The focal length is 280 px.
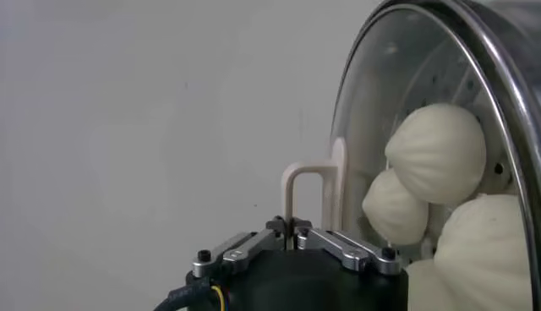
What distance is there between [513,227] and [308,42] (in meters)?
0.452

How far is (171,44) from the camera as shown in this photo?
499 mm

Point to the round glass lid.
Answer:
(372, 101)

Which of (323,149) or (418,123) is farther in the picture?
(323,149)

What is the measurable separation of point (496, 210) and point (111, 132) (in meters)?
0.553

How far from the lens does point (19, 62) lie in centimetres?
48.5

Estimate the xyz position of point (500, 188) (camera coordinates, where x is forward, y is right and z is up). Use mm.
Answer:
(175, 145, -20)

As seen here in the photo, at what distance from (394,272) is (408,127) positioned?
0.346 feet

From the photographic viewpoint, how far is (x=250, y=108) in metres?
0.513

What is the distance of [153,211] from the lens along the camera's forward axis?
0.520 metres

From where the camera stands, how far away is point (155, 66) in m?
0.500

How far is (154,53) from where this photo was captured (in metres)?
0.499

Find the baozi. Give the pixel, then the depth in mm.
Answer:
(436, 151), 183 mm

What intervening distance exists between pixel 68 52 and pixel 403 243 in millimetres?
603

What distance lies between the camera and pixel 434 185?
0.623ft

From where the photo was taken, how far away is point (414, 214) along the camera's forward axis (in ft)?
0.792

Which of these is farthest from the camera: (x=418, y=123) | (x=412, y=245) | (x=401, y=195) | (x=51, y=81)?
(x=51, y=81)

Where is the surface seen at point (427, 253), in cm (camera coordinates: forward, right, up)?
(24.9, 13.9, -8.7)

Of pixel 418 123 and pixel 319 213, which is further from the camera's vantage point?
pixel 319 213
